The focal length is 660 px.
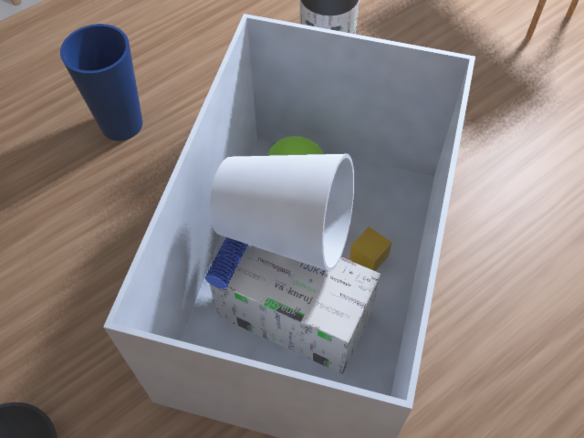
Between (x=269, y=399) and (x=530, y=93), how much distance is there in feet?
1.589

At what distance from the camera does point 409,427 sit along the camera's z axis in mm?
558

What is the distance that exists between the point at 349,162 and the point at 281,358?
191mm

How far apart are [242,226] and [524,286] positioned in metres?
0.294

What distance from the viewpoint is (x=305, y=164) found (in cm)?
48.0

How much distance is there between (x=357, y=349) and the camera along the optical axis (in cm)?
59.1

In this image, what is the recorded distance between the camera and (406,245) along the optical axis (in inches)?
25.42

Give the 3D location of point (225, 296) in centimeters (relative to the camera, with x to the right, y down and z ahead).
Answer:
(-5.5, 6.5, 55.6)

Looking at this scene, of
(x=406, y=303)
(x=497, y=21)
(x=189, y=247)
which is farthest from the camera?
(x=497, y=21)

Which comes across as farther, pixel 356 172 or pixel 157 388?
pixel 356 172

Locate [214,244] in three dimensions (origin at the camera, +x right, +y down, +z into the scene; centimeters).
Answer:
(-7.4, 2.4, 64.0)

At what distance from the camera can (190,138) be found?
0.506m

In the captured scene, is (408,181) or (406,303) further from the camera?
(408,181)

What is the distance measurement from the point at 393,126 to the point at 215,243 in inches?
8.09

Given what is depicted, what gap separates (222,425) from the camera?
0.561 m

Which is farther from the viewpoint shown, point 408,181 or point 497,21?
point 497,21

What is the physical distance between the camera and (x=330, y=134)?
0.677 metres

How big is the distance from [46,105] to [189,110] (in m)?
0.161

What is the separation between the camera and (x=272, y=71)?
0.622 m

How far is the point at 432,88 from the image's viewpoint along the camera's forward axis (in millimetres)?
585

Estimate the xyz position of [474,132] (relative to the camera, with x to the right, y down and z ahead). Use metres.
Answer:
(0.198, -0.094, 0.721)

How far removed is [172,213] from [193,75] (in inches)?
12.55

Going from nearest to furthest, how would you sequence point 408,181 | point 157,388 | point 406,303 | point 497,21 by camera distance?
point 157,388 → point 406,303 → point 408,181 → point 497,21
